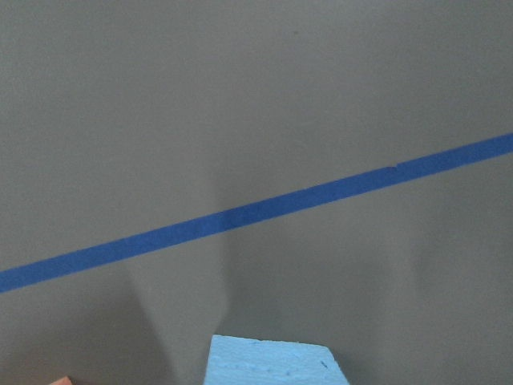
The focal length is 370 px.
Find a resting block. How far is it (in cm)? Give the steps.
Pixel: (239, 361)
Endpoints: (208, 360), (333, 360)
Span in pixels = 333 − 208 = 125 px
Physical span ≈ 5.7 cm
Depth = focal length × physical span ÷ span in pixels = 370 × 5.7 ÷ 125 = 16.9 cm
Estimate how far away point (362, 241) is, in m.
0.190
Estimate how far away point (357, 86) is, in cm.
18.9
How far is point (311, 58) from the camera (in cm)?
18.7
